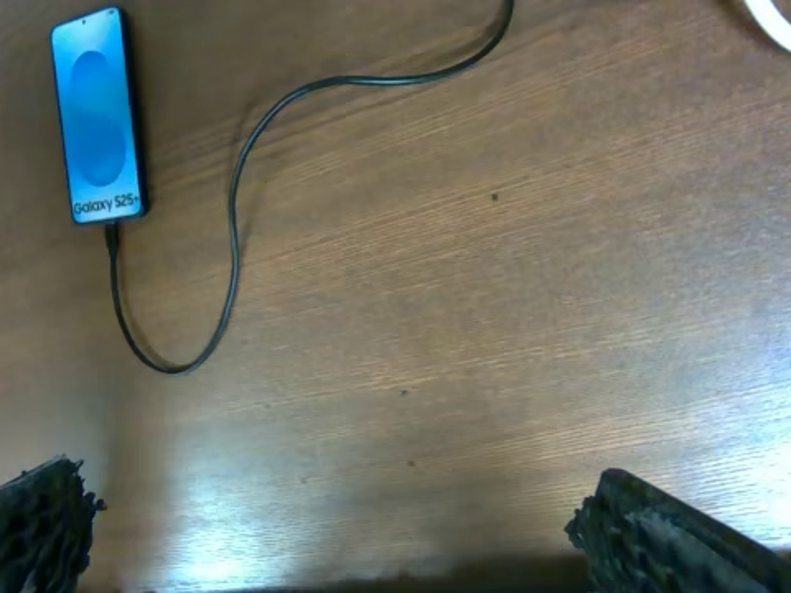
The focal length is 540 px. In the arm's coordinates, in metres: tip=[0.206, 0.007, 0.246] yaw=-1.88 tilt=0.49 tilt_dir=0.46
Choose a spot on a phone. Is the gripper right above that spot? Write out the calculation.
Phone: at (88, 40)
Going straight down, the gripper lands at: (485, 317)
Error right in the image ≈ -0.302 m
Error up in the image ≈ 0.204 m
Image right, in the arm's axes = (cos(yaw), sin(yaw)) = (cos(-1.88), sin(-1.88)) = (-0.304, -0.953)
Image up, in the arm's axes = (-sin(yaw), cos(yaw)) = (0.953, -0.304)
Move = error right · image right + error up · image up = -0.302 · (-0.304, -0.953) + 0.204 · (0.953, -0.304) = (0.286, 0.226) m
Goal = tip + move = (0.206, 0.007) + (0.286, 0.226) = (0.492, 0.233) m
Length of the move = √(0.286² + 0.226²) = 0.365 m
Lined up (within 0.02 m)? 0.365 ≥ 0.02, so no
